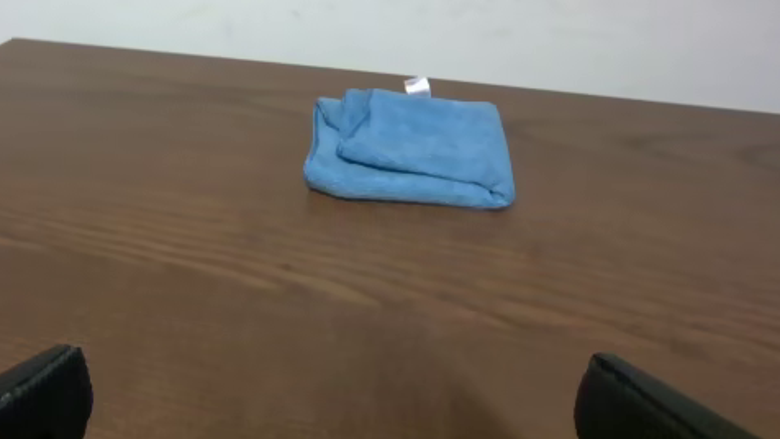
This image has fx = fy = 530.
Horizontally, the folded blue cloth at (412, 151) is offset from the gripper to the right.
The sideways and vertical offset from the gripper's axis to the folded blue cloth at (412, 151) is 6.4 cm right and 8.5 cm down.
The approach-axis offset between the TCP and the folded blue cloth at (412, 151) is 31.5 cm.
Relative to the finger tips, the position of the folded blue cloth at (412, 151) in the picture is higher.
